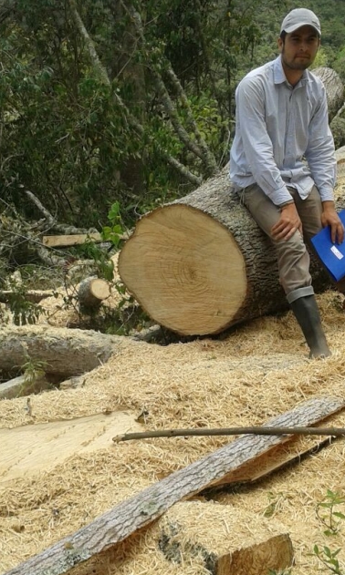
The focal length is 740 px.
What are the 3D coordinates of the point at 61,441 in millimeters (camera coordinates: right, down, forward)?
(-487, 678, 3203)

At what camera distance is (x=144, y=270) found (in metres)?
4.61

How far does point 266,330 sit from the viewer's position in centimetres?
449

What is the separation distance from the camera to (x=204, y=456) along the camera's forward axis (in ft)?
9.20

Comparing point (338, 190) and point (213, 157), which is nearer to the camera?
point (338, 190)

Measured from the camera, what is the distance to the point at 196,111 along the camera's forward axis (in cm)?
906

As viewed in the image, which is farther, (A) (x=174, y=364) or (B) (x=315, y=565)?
(A) (x=174, y=364)

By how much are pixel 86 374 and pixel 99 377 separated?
0.09 meters

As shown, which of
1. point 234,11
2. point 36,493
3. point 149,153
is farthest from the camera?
point 234,11

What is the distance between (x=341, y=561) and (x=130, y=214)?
266 inches

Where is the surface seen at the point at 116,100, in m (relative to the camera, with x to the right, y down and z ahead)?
(-0.62, -2.06, 8.35)

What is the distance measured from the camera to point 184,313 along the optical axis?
178 inches

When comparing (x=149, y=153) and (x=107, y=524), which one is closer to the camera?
(x=107, y=524)

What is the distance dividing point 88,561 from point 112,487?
0.44m

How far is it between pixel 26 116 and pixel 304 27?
5.04 metres

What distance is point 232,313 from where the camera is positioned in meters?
4.35

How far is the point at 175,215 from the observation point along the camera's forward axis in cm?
441

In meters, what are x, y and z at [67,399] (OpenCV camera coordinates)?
(-0.51, 0.54, 3.53)

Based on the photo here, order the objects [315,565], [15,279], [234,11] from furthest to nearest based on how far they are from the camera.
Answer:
[234,11]
[15,279]
[315,565]

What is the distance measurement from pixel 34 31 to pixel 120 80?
1.36m

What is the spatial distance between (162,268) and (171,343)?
48 centimetres

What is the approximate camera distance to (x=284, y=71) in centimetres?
417

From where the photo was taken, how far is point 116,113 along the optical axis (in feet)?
27.2
